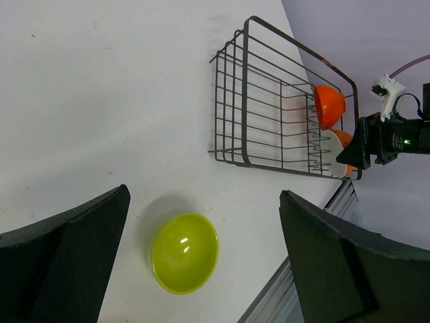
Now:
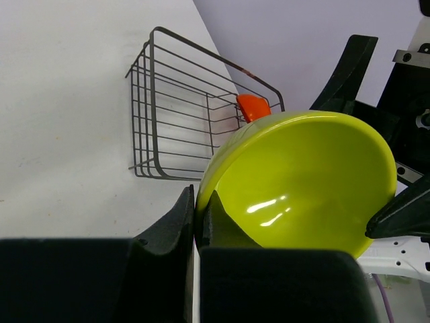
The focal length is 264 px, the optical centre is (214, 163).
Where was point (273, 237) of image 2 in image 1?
hidden
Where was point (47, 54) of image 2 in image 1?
[147, 40]
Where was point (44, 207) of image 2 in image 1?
[140, 182]
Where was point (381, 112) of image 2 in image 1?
moved
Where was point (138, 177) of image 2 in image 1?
[217, 161]
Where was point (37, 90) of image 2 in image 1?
[139, 74]
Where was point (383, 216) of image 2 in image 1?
moved
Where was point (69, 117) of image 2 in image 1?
[162, 100]
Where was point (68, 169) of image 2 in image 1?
[160, 149]
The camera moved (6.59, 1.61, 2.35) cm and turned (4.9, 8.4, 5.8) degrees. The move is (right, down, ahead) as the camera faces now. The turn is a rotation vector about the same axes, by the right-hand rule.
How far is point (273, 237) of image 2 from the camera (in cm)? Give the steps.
Match in image 1: hidden, so can't triangulate
Depth ≈ 17.9 cm
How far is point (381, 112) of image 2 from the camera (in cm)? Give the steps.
Match in image 1: it moved, so can't triangulate
Depth ≈ 21.0 cm
